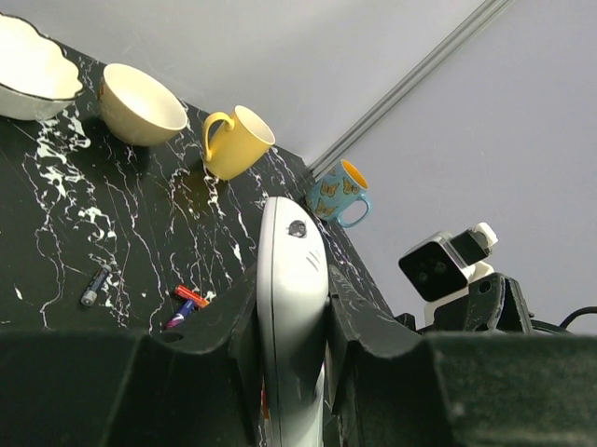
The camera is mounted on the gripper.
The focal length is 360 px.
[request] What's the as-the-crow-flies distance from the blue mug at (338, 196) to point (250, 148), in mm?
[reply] 258
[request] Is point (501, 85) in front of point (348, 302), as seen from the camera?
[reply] No
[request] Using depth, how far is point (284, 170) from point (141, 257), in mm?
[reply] 484
